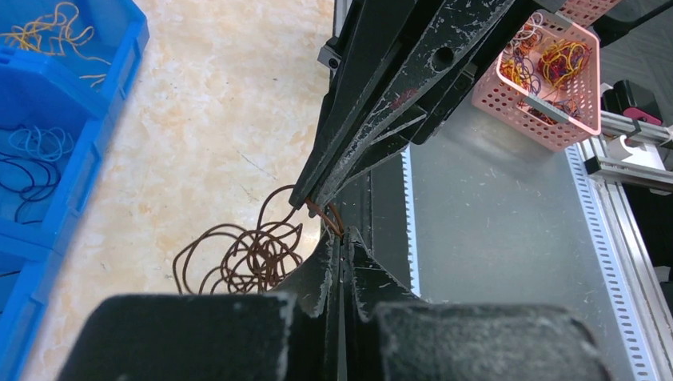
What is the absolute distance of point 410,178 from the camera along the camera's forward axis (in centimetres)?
52.0

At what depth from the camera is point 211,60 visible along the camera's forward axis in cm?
51.0

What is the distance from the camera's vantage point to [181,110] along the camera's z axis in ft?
1.52

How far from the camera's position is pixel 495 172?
0.58 metres

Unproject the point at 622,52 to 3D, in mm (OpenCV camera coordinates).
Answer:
(1972, -952, 2325)

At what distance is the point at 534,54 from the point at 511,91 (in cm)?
24.9

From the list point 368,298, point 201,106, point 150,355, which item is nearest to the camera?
point 150,355

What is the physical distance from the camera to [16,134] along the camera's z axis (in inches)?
15.13

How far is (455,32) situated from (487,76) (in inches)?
20.89

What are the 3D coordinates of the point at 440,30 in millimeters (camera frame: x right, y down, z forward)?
(39, -59, 126)

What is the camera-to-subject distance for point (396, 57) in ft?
0.44

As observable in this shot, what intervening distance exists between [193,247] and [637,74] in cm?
297.0

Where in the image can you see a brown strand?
[329,217]

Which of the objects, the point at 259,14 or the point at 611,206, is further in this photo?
the point at 611,206

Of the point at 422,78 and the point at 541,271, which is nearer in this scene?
the point at 422,78

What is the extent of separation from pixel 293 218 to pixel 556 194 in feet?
1.55

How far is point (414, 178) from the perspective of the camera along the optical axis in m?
0.52

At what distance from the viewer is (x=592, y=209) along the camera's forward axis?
24.15 inches
